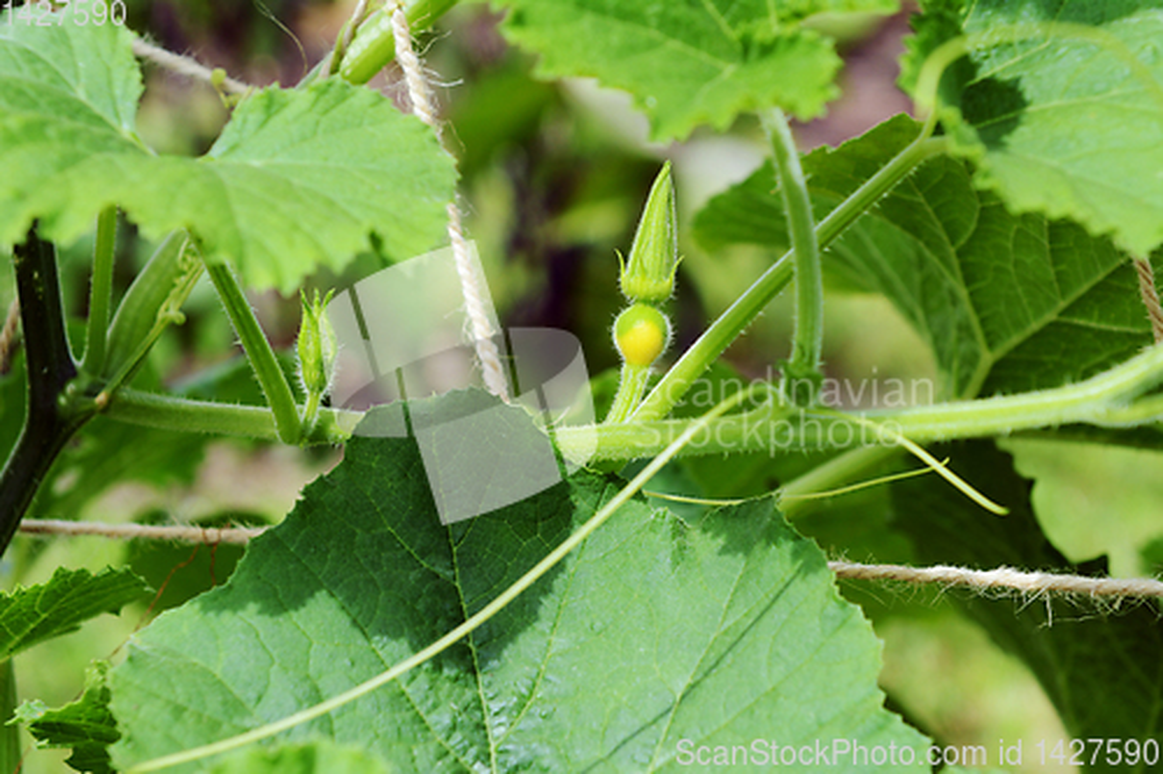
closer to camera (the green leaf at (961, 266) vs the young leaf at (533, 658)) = young leaf
